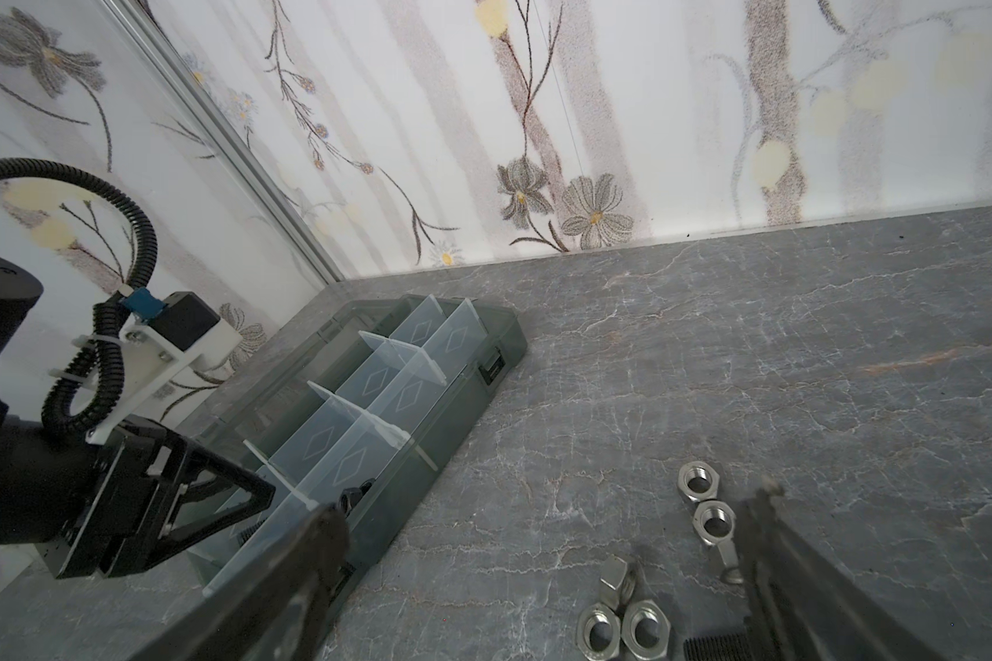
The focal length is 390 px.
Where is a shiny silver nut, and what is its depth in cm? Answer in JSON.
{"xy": [600, 625], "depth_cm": 22.0}
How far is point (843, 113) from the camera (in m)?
0.360
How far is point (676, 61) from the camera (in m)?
0.384
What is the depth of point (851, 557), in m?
0.200
